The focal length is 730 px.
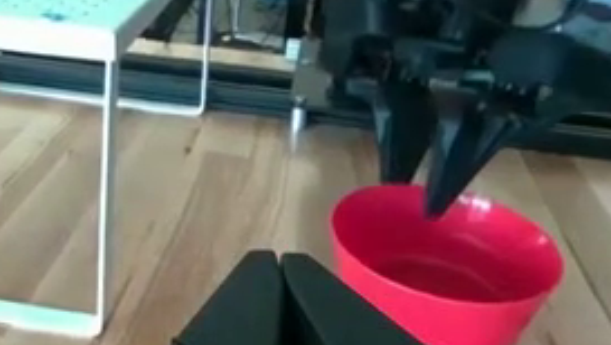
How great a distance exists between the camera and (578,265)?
0.488 m

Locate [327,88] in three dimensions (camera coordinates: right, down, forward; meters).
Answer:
(0.018, -0.074, 0.645)

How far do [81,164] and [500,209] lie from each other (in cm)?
29.4

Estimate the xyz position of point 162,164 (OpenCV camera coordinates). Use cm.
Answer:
(-11.0, -0.6, 54.2)

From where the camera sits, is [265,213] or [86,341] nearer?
[86,341]

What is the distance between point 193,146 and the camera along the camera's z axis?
1.897ft

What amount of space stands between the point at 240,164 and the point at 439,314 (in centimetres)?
24.6

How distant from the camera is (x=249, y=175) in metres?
0.545

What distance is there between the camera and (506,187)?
1.911 ft

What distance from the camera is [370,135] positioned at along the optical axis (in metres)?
0.647

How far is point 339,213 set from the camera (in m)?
0.406

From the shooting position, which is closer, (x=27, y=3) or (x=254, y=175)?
(x=27, y=3)

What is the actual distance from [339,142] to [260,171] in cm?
9.5

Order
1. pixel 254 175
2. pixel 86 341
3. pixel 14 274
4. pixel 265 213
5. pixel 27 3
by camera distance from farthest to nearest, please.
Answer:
pixel 254 175
pixel 265 213
pixel 14 274
pixel 86 341
pixel 27 3

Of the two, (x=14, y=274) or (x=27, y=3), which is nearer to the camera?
(x=27, y=3)

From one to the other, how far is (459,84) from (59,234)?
25.4 cm

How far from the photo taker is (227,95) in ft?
2.163

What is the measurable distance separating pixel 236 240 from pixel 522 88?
0.644ft

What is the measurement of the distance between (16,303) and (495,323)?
9.56 inches

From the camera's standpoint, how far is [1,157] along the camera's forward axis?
0.521 meters

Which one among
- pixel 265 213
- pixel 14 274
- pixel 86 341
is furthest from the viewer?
pixel 265 213

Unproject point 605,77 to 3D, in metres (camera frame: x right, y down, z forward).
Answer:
(0.147, -0.047, 0.378)

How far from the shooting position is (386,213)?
0.433 meters
